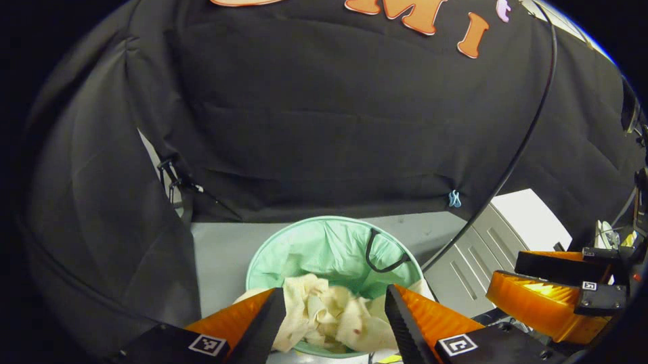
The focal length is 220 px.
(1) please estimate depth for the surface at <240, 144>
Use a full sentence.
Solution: In camera coordinates, the surface at <240, 144> has a depth of 716 mm.
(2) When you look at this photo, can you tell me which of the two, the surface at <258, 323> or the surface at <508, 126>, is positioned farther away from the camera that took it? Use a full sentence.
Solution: When the surface at <258, 323> and the surface at <508, 126> are compared by camera distance, the farther is the surface at <508, 126>.
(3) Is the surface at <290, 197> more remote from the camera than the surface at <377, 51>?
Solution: Yes
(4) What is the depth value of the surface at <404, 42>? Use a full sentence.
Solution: From where the picture was taken, the surface at <404, 42> is about 514 mm away.
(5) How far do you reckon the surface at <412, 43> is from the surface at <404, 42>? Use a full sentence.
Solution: Measured point to point, the surface at <412, 43> and the surface at <404, 42> are 28 mm apart.
